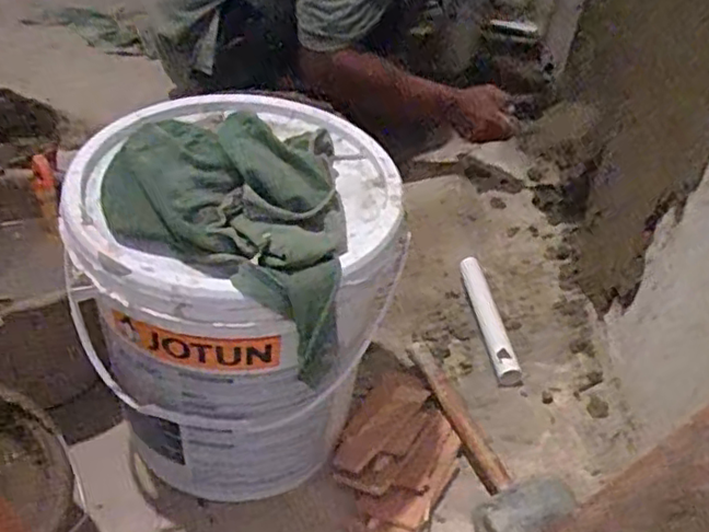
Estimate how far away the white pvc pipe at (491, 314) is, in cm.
99.3
